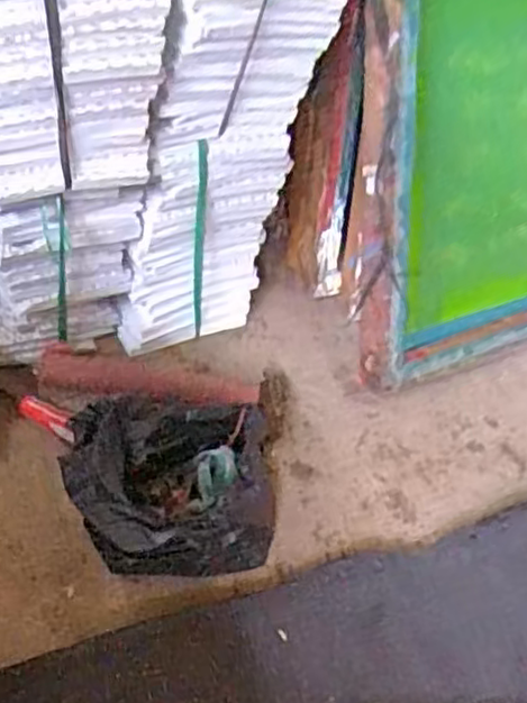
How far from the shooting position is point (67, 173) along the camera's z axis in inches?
25.39

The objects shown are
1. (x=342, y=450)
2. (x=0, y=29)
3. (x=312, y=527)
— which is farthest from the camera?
(x=342, y=450)

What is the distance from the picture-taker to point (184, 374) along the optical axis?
798mm

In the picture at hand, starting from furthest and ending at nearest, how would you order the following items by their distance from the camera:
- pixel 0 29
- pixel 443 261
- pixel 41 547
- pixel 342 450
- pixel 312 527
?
pixel 443 261 > pixel 342 450 > pixel 312 527 > pixel 41 547 > pixel 0 29

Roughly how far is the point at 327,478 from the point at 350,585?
0.125m

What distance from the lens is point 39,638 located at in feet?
1.943

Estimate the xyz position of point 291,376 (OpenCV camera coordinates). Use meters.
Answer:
(0.028, 0.032, 0.870)

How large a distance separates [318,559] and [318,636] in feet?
0.263

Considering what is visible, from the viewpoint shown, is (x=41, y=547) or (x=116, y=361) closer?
(x=41, y=547)

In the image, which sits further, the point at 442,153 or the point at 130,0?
the point at 442,153

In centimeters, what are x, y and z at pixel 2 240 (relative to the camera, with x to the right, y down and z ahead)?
(-23.8, -9.9, 67.3)

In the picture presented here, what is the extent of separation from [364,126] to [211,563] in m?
0.452

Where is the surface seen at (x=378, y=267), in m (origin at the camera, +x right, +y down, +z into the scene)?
(0.111, -0.081, 0.808)

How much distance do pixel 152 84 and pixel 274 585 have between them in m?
0.444

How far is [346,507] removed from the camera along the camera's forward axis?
0.761 meters

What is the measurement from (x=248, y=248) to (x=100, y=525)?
0.382 meters

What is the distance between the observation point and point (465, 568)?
72.3 cm

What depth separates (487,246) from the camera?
0.916 metres

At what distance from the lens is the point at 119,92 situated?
62.2cm

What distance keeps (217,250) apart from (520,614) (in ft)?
1.520

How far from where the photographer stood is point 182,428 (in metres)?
0.688

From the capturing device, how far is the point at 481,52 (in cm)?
82.6

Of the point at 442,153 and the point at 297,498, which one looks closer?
the point at 297,498
